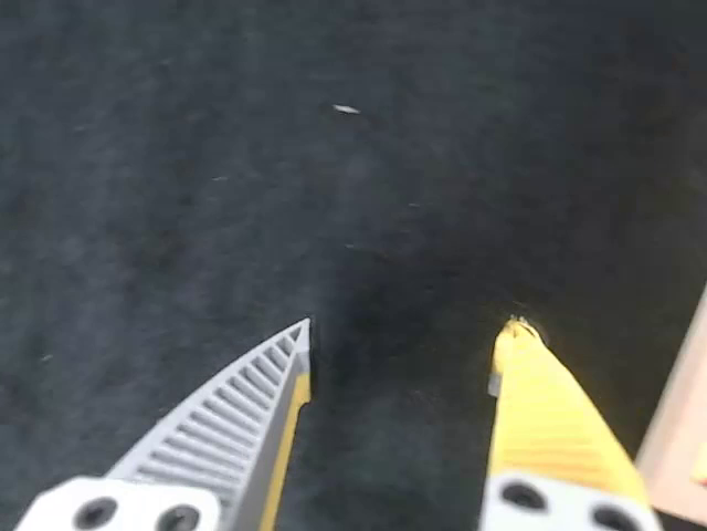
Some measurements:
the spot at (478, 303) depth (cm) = 14
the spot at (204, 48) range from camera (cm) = 13
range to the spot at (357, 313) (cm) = 14
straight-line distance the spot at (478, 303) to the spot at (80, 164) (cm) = 11
